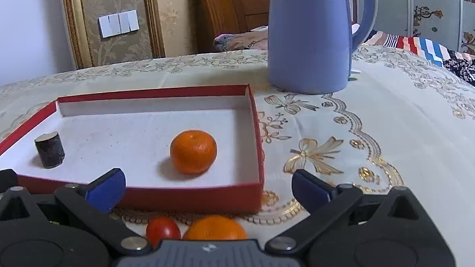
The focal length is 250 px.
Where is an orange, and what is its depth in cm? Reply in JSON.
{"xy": [193, 151], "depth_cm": 22.1}
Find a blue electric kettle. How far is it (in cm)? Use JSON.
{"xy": [312, 23], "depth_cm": 34.1}
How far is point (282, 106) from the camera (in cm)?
34.1
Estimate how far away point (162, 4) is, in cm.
112.8
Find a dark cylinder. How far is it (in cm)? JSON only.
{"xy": [50, 149], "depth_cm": 25.2}
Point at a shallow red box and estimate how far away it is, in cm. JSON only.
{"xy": [188, 198], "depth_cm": 17.6}
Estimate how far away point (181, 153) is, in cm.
22.3
